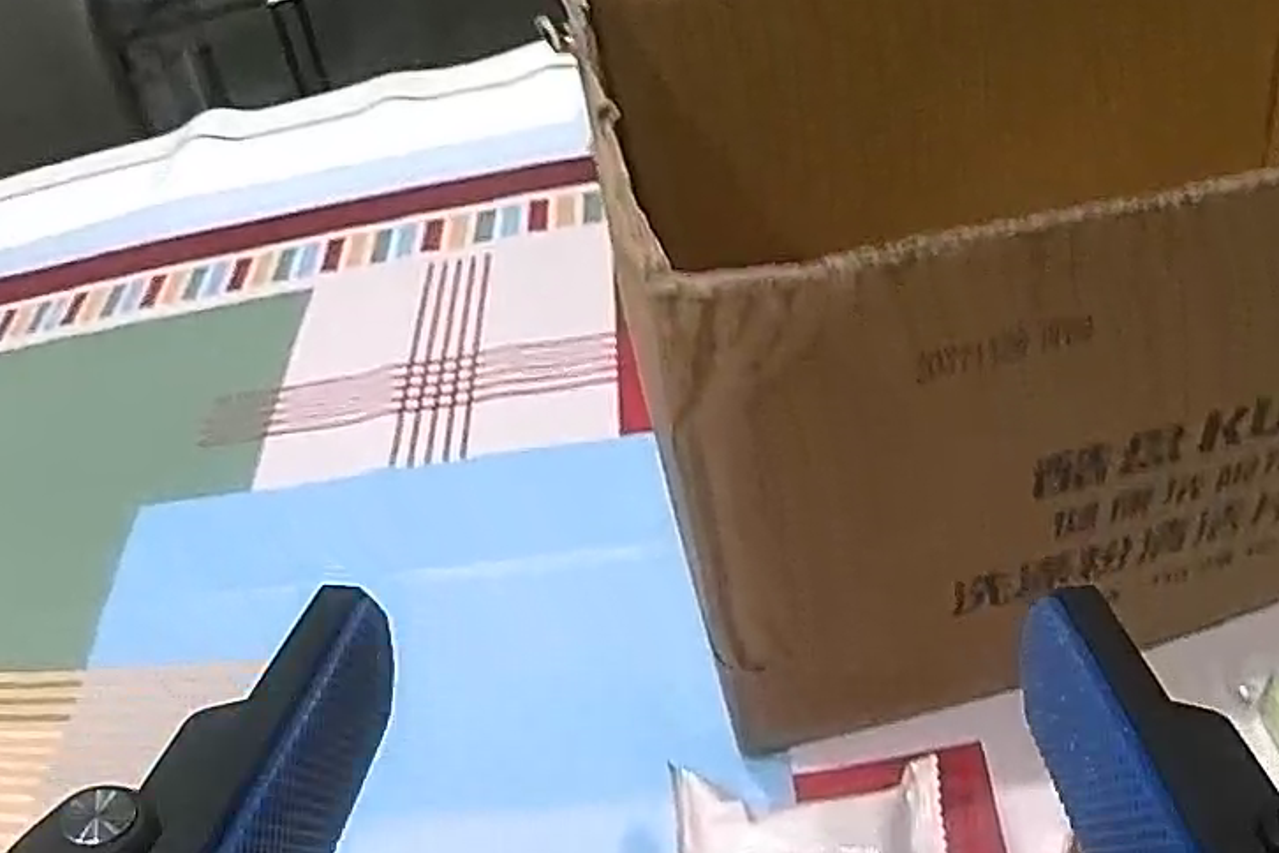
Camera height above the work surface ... 24.2 centimetres
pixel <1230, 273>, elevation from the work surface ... 13.0 centimetres
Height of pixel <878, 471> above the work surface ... 10.1 centimetres
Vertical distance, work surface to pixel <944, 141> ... 8.2 centimetres
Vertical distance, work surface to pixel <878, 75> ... 10.8 centimetres
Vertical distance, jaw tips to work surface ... 13.6 centimetres
